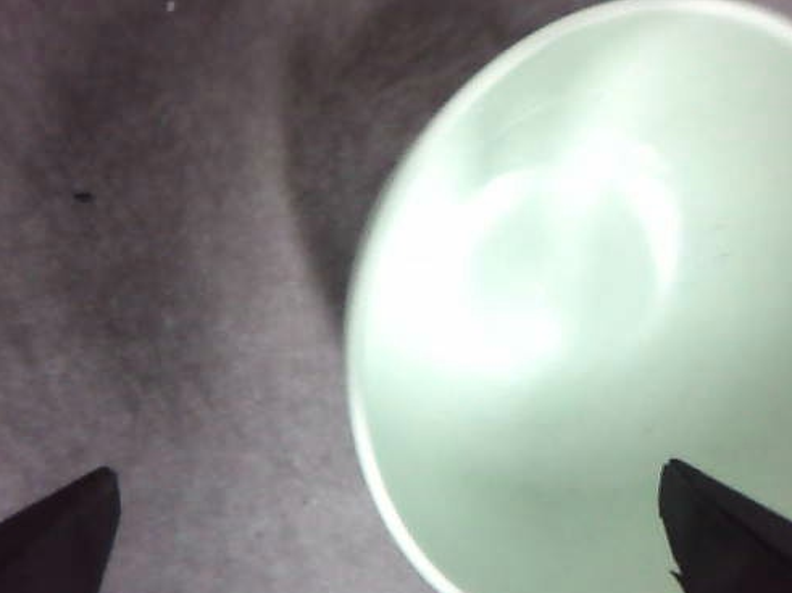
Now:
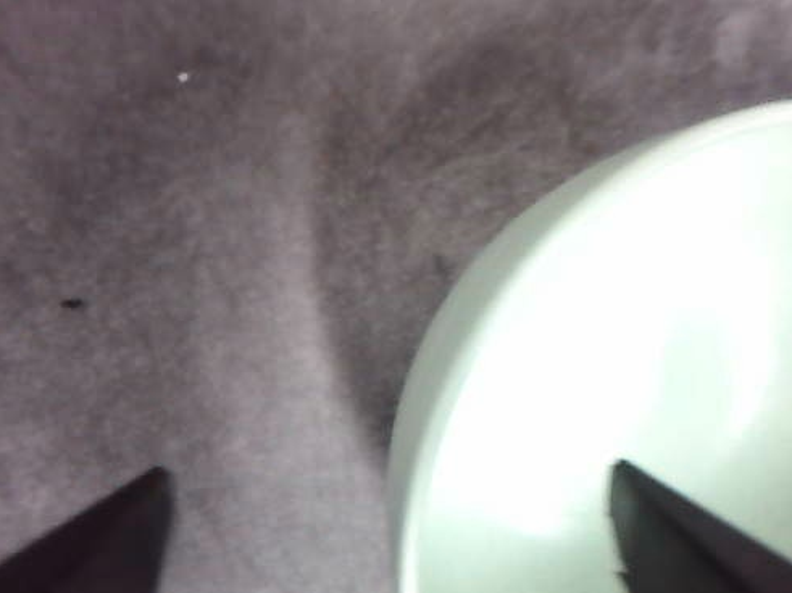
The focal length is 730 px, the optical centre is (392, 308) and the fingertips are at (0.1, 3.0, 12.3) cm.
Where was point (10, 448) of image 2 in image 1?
[32, 320]
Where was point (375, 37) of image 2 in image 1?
out of view
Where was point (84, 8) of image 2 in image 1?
out of view
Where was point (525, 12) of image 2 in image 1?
out of view
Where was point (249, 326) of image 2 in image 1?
[231, 220]
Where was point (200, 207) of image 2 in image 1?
[188, 116]
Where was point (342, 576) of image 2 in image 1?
[319, 446]
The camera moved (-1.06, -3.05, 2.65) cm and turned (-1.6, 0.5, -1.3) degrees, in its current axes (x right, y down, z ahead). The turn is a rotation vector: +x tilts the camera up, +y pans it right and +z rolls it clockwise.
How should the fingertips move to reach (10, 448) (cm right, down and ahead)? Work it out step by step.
Same point in image 1: (32, 320)
Lens distortion: small
Without the rotation = (32, 320) rotated by (1.6, -0.5, 1.3) degrees = (24, 291)
Shift in y = 291 − 448 = -157 px
Pixels from centre = 291 − 308 = -17 px
Depth = (focal length × move down − pixels from centre × move ahead) / shift = (730 × (-3.05) − (-17) × 2.65) / (-157) = (-2226.5 − (-45.05)) / (-157) = -2181.45 / (-157) = 13.9 cm
Right of the camera = (x − centre x) × depth / focal length = (10 − 392) × 13.9 / 730 = -7.3 cm
Down from the camera = (y − centre y) × depth / focal length = (448 − 308) × 13.9 / 730 = 2.7 cm
Offset = (right, down, depth) − fingertips = (-7.3, 2.7, 13.9) − (0.1, 3.0, 12.3) = (-7.4, -0.3, 1.6) cm
Would the fingertips close on that exact spot? no
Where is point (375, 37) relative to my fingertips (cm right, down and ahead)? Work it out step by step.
Same point in image 1: out of view, so can't triangulate
Depth ≈ 14.3 cm
Right of the camera = (x − centre x) × depth / focal length = (375 − 392) × 14.3 / 730 = -0.3 cm
Down from the camera = (y − centre y) × depth / focal length = (37 − 308) × 14.3 / 730 = -5.3 cm
Offset = (right, down, depth) − fingertips = (-0.3, -5.3, 14.3) − (0.1, 3.0, 12.3) = (-0.4, -8.3, 2.0) cm
Would the fingertips close on that exact spot? no
